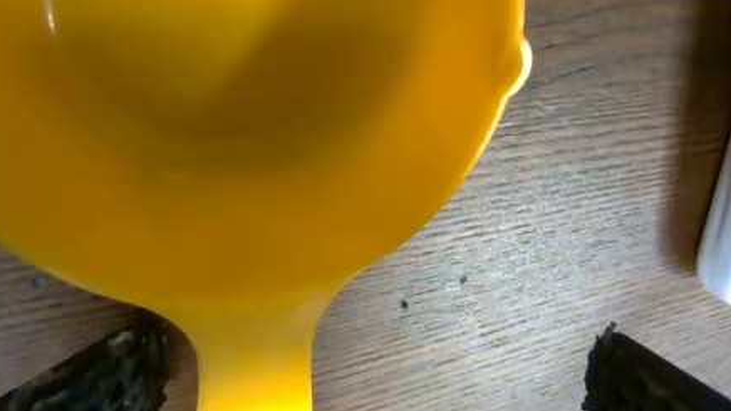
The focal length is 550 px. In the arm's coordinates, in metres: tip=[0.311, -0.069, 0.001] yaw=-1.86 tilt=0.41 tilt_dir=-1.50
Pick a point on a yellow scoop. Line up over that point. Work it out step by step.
Yellow scoop: at (188, 61)
Spot straight below the gripper: (346, 303)
Offset right in the image ~ -0.027 m
Offset up in the image ~ 0.051 m
Image right, in the arm's axes = (cos(yaw), sin(yaw)) = (cos(-1.86), sin(-1.86)) = (-0.285, -0.958)
Image up, in the arm's axes = (-sin(yaw), cos(yaw)) = (0.958, -0.285)
Move = offset right * image right + offset up * image up = -0.027 * (-0.285, -0.958) + 0.051 * (0.958, -0.285) = (0.057, 0.011) m
Target = tip + move = (0.311, -0.069) + (0.057, 0.011) = (0.368, -0.058) m
Distance to move = sqrt(0.057**2 + 0.011**2) = 0.058 m
Already lined up (within 0.02 m)? 0.058 >= 0.02, so no
